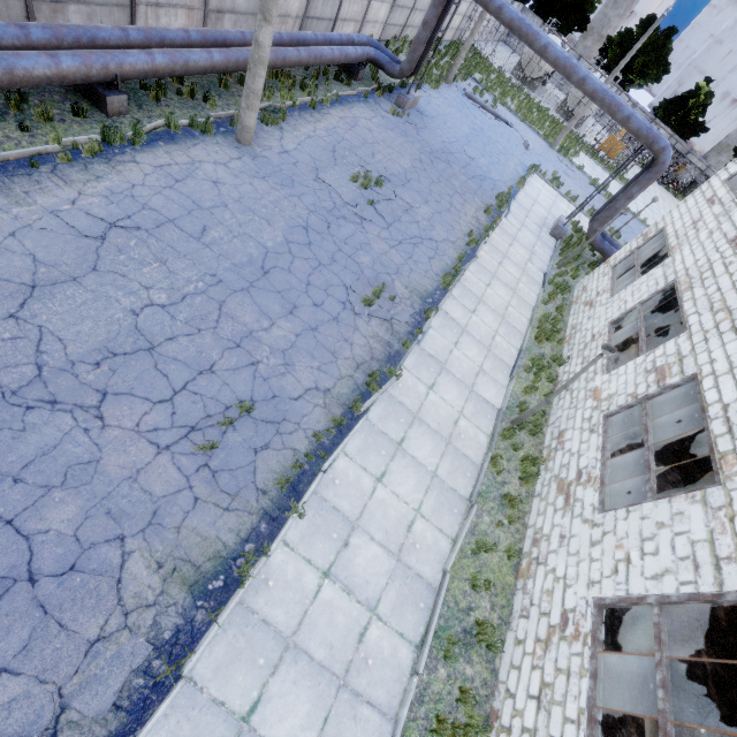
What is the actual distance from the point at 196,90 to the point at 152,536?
13120 millimetres

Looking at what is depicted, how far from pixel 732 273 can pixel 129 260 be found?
44.1 feet

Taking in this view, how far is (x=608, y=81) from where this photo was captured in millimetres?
25250

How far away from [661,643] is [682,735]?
15.1 feet

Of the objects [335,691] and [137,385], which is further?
[137,385]

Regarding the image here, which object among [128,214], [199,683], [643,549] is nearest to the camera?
[199,683]

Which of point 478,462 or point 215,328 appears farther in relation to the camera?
point 478,462

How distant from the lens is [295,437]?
7180mm

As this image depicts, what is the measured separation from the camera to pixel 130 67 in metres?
9.02

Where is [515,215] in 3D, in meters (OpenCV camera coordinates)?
(7.25, -7.54, 18.20)

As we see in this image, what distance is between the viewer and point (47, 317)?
249 inches

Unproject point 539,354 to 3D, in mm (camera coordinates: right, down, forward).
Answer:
(5870, -494, 12648)

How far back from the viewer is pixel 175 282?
7770 mm

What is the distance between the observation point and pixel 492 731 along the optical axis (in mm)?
5953

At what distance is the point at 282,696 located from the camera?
5133 mm

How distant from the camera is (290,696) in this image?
204 inches

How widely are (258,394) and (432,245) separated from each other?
8.88m

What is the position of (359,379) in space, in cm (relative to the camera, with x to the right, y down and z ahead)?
(-20, 26, 862)

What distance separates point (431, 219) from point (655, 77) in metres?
55.1

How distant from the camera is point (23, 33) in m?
7.82

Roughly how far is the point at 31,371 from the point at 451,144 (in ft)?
67.3

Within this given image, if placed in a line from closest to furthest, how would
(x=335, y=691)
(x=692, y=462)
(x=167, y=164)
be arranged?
(x=335, y=691), (x=167, y=164), (x=692, y=462)

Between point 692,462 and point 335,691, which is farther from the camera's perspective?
point 692,462
